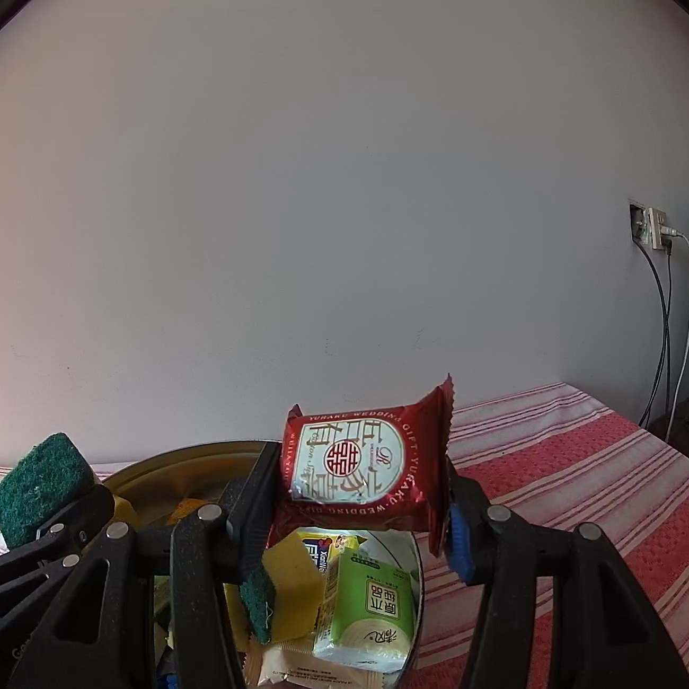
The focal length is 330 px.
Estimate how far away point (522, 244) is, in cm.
36.7
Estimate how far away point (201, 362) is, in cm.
33.7
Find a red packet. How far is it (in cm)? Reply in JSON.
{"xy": [372, 469], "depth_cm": 9.1}
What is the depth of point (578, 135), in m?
0.326
